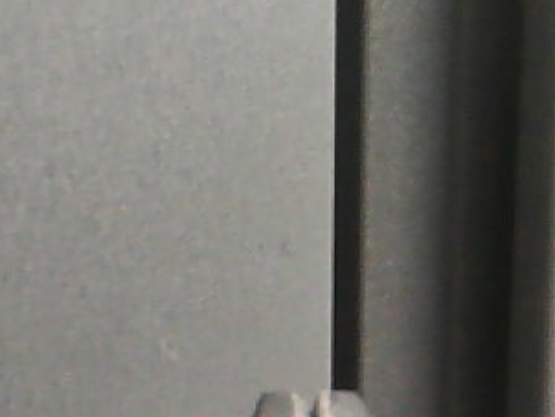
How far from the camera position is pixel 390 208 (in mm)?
175

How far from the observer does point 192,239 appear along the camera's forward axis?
142 millimetres

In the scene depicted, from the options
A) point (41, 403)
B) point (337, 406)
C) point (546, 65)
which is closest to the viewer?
point (337, 406)

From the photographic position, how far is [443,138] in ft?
0.60

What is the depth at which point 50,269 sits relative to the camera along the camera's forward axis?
0.428 feet

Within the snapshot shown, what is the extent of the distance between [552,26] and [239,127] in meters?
0.07

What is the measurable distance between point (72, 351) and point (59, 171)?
2.7 centimetres

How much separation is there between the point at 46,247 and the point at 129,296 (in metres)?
0.01

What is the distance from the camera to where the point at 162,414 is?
144 mm

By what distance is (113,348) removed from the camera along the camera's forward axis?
137 millimetres

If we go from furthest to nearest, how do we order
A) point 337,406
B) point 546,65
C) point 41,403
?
1. point 546,65
2. point 41,403
3. point 337,406

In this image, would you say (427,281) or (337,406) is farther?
(427,281)

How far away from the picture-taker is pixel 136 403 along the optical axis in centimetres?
14.1

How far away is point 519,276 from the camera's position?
19.0 cm

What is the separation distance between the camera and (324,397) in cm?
10.9

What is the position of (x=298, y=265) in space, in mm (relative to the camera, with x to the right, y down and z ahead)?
(4, 10, 154)

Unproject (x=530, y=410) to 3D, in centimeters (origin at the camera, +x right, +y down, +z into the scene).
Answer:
(5.4, 4.3, 19.3)

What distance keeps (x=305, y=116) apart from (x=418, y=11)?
0.04m

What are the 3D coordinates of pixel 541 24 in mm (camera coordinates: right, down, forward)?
(52, -36, 177)

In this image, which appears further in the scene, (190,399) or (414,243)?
(414,243)
